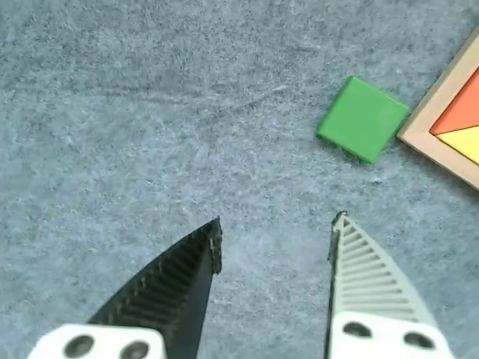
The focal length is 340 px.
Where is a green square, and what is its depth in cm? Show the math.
Location: (363, 120)
Edge pixels: (344, 149), (381, 90)
Span in the image = √((381 − 344)² + (149 − 90)²) = 70 px
Actual span ≈ 3.5 cm
Depth = focal length × actual span / span in the image = 340 × 3.5 / 70 = 17.0 cm
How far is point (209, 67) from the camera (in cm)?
18.7
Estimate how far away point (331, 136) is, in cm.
18.1
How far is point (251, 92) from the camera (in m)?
0.188
